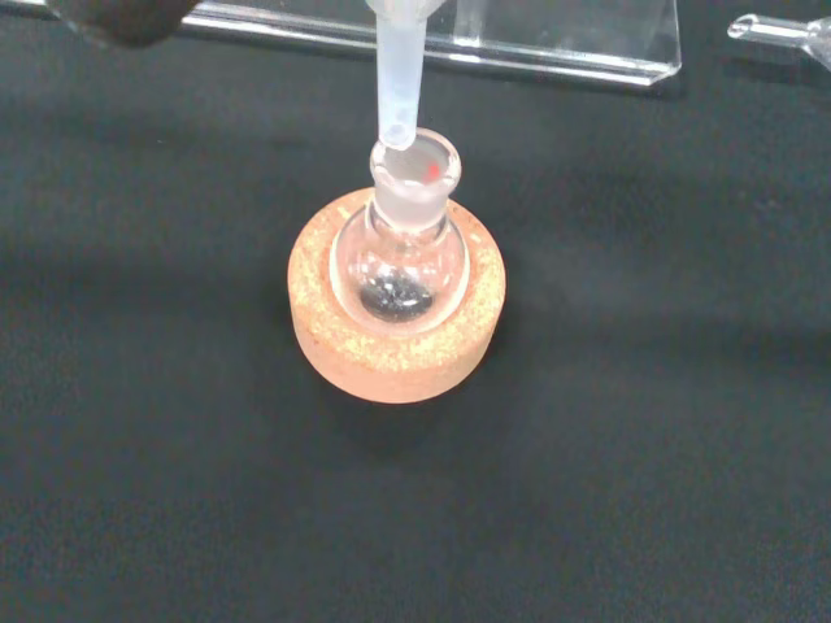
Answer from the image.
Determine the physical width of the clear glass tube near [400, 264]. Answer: Looks like 1.6 inches.
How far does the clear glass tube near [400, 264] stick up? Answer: Its top is 3.4 inches up.
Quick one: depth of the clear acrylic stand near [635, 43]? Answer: 15.4 inches.
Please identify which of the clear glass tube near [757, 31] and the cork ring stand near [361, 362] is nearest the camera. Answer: Pretty sure it's the cork ring stand.
